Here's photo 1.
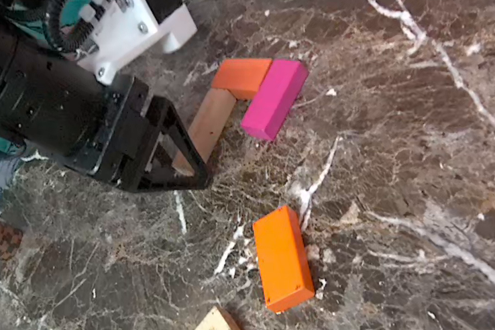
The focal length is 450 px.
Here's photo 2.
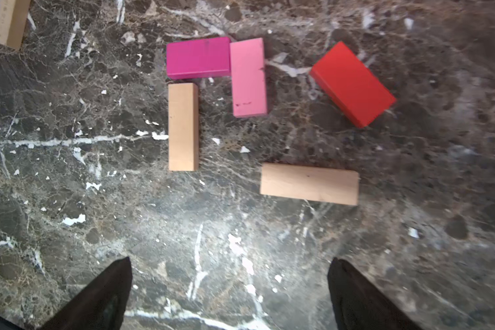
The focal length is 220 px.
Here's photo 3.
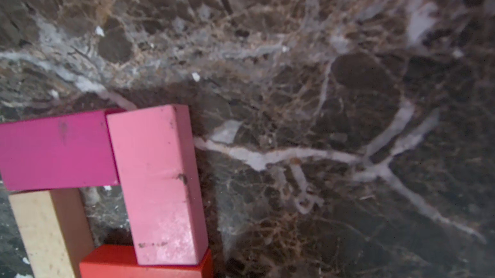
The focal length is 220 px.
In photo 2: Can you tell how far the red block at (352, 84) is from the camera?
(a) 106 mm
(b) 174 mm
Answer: (b)
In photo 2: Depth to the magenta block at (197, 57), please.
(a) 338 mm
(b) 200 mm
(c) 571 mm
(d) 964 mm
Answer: (b)
